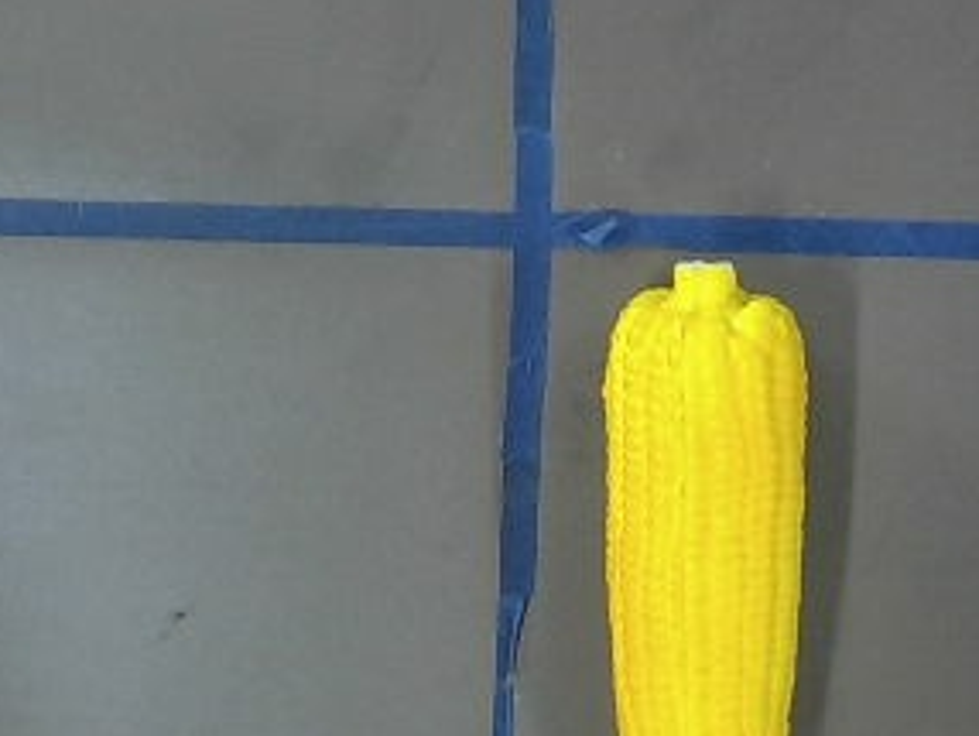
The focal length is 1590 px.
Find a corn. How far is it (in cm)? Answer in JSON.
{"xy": [703, 388], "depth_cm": 37.6}
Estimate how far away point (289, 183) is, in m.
0.41
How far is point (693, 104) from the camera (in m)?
0.41
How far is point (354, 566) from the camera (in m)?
0.43
